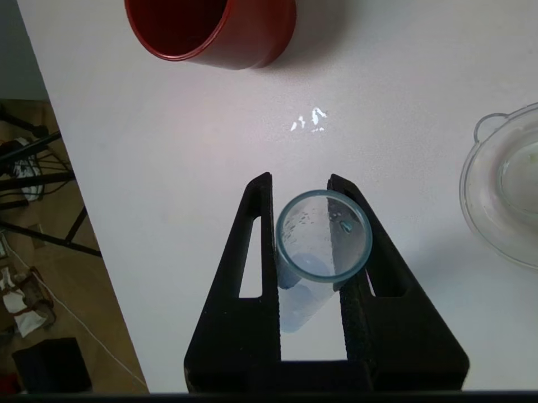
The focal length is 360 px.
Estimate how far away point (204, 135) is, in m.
0.323
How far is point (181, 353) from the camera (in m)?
0.388
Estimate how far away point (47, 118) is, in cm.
165.0
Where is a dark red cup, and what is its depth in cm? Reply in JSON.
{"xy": [229, 34], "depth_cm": 20.2}
